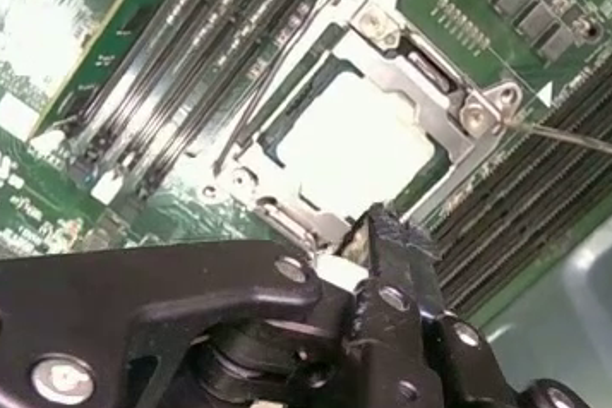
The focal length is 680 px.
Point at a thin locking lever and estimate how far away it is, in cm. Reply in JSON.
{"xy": [590, 141], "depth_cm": 23.4}
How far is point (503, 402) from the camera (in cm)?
11.0
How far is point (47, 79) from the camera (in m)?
0.225
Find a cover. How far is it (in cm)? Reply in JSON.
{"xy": [431, 71], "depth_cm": 22.1}
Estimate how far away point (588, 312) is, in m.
0.238
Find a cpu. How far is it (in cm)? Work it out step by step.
Position in the image: (345, 148)
Endpoints: (306, 197), (404, 99)
Apparent size = sqrt((404 - 306)^2 + (197 - 99)^2) = 139 px
Real size ≈ 4.7 cm
Distance from the camera = focal length * real size / apparent size = 680 * 4.7 / 139 = 23.0 cm
